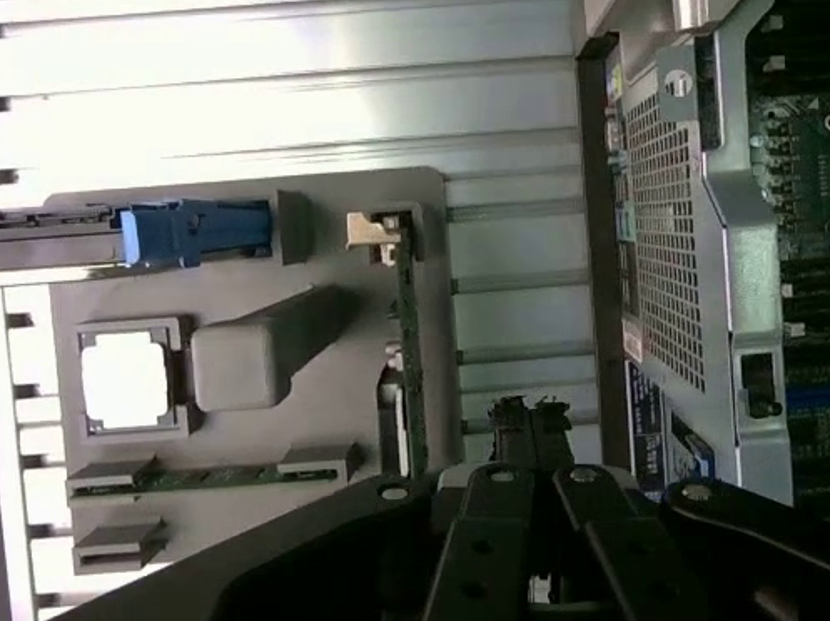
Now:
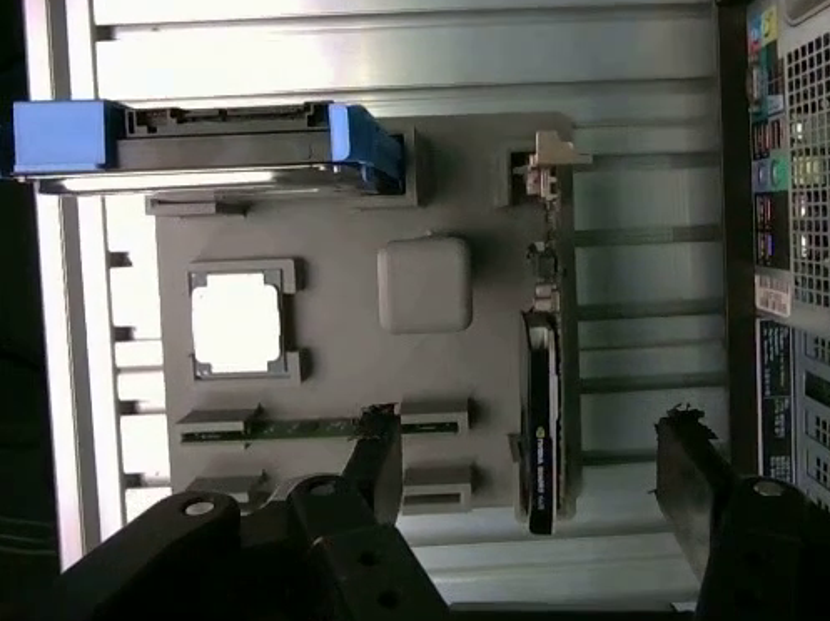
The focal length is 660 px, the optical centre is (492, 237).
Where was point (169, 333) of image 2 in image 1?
[64, 391]
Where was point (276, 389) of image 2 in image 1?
[168, 441]
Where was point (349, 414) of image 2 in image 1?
[242, 461]
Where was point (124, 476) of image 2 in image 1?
[30, 528]
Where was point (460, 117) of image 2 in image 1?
[335, 175]
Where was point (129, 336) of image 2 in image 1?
[32, 392]
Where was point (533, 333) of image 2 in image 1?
[385, 389]
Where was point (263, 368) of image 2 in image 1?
[152, 422]
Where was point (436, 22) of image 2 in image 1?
[311, 84]
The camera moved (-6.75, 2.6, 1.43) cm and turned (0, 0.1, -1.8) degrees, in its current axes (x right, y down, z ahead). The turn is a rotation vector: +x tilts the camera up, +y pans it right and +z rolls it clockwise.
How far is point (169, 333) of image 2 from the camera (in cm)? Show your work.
Same point in image 1: (64, 391)
Lens distortion: small
Corrected for the turn = (64, 391) rotated by (0, -0.1, 1.8) degrees = (58, 378)
Shift in x = 58 − 169 = -111 px
Pixels from centre = 58 − 492 = -434 px
Depth = (focal length × move right − pixels from centre × move ahead) ÷ shift = (660 × (-6.75) − (-434) × 1.43) ÷ (-111) = (-4455 − (-620.62)) ÷ (-111) = -3834.38 ÷ (-111) = 34.5 cm
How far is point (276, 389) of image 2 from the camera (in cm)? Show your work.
Same point in image 1: (168, 441)
Lens distortion: small
Corrected for the turn = (168, 441) rotated by (0, -0.1, 1.8) degrees = (160, 431)
Shift in x = 160 − 276 = -116 px
Pixels from centre = 160 − 492 = -332 px
Depth = (focal length × move right − pixels from centre × move ahead) ÷ shift = (660 × (-6.75) − (-332) × 1.43) ÷ (-116) = (-4455 − (-474.76)) ÷ (-116) = -3980.24 ÷ (-116) = 34.3 cm
